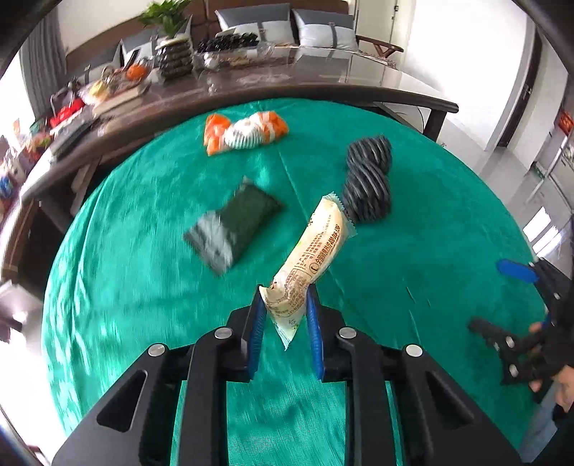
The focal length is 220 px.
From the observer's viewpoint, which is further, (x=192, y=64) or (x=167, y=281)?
(x=192, y=64)

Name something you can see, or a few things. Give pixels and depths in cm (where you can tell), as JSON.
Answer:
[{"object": "green tablecloth", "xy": [143, 286], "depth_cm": 15.0}, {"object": "dark green packet", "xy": [233, 222], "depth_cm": 17.3}, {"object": "beige snack wrapper", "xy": [316, 247], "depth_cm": 12.5}, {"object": "dark curved table", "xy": [287, 85], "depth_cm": 34.0}, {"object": "black foam net", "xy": [369, 179]}]

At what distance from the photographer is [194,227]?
178 mm

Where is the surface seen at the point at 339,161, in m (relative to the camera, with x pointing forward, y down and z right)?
(0.247, -0.094, 0.063)

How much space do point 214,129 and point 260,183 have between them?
0.341 feet

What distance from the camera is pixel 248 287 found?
15.7 cm

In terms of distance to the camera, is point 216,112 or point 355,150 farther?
point 216,112

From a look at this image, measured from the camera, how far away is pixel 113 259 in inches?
6.38

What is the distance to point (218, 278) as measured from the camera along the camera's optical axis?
16.0 cm

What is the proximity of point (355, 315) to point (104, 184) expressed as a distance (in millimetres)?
340

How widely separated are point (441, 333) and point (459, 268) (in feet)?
0.244

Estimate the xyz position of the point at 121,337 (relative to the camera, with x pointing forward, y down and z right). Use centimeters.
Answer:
(12.4, 7.7, -13.1)

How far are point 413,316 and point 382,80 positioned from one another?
0.613m

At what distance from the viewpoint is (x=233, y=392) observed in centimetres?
11.4

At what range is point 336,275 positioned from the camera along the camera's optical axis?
164 mm

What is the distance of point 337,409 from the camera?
4.21 inches

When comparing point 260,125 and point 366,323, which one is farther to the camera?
point 260,125

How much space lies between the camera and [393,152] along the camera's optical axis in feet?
0.893
